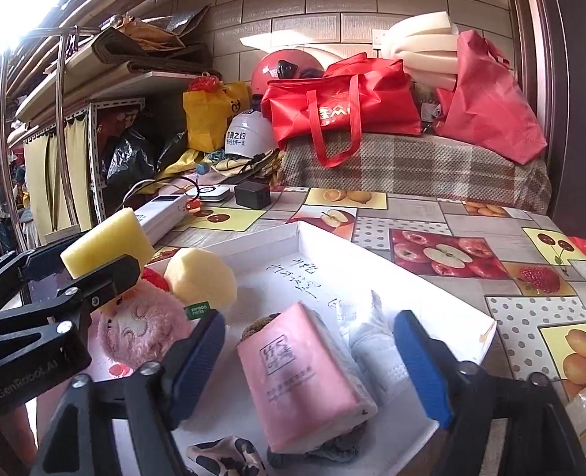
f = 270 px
(1) Estimate the distance from the camera to the spot at pixel 305,475.
(A) 22.5cm
(B) 10.8cm
Solution: B
(2) Estimate, in the real 3D scene, the distance from the spot at pixel 406,47 to the spot at pixel 511,222.
(A) 52.4cm
(B) 321.7cm
(C) 95.9cm
(D) 175.7cm
Solution: A
(3) What depth does the camera see the spot at pixel 188,264 at?
(A) 31.1cm
(B) 15.7cm
(C) 43.8cm
(D) 22.1cm
Solution: D
